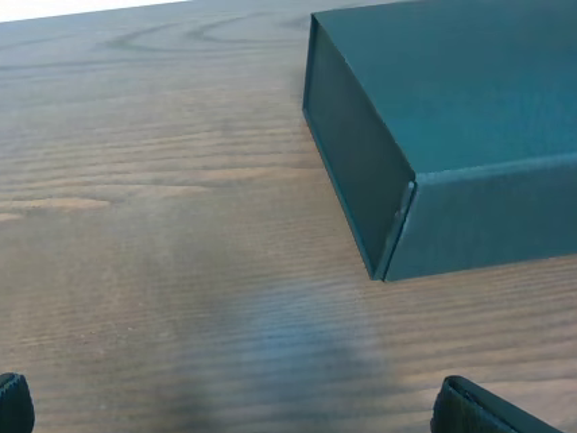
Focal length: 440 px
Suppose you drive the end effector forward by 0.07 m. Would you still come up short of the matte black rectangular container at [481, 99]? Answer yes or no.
yes
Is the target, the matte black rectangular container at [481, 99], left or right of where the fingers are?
right
